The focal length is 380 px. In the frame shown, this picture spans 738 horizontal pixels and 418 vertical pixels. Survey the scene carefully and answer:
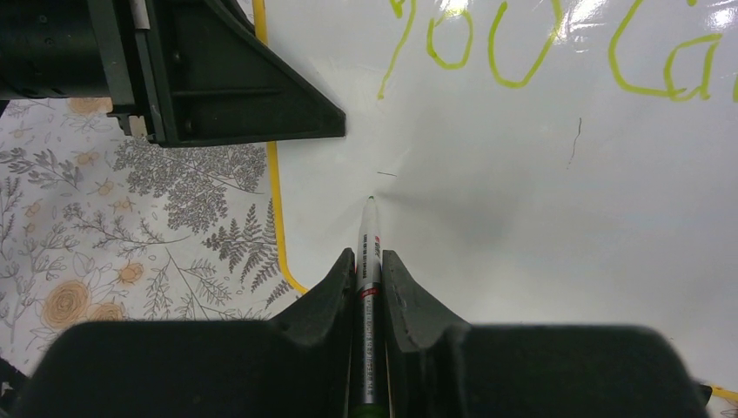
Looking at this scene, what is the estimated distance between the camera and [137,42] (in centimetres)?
15.7

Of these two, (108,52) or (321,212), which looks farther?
(321,212)

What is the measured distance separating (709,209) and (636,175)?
0.120 ft

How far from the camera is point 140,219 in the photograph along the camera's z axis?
0.33 metres

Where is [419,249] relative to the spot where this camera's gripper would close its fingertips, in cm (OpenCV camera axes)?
(2.8, 0.3, 7.5)

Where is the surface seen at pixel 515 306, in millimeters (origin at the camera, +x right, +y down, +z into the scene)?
(87, 57, 227)

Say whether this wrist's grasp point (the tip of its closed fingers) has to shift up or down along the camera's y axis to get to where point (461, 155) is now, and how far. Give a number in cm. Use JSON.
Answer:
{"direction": "up", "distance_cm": 4.7}

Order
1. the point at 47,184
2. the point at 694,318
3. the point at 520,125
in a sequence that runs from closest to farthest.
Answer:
the point at 520,125, the point at 694,318, the point at 47,184

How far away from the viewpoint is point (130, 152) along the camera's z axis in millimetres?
357

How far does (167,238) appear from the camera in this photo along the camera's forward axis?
0.32 meters

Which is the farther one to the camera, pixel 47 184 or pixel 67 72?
pixel 47 184

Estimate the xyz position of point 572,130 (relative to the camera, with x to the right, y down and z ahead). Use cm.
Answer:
(9.0, -3.7, 16.8)

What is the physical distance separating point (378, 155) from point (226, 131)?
0.08 metres

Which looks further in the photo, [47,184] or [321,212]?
[47,184]

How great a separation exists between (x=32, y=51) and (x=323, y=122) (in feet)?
0.42

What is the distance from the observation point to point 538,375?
3.1 centimetres

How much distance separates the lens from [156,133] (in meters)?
0.17

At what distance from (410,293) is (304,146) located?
0.14 m

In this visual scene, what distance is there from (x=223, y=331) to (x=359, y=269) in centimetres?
10.2

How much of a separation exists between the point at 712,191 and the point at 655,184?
0.02m

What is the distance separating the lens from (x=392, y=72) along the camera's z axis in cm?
17.7

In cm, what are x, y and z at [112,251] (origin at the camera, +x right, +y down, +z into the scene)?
(-22.3, 3.2, 32.0)

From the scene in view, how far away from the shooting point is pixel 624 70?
151 millimetres

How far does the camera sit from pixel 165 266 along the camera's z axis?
31.0 cm

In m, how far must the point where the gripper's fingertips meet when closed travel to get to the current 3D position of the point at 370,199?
0.07

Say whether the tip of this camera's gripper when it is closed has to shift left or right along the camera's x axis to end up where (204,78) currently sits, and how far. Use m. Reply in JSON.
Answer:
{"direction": "left", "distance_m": 0.076}

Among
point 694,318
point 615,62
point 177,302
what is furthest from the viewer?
point 177,302
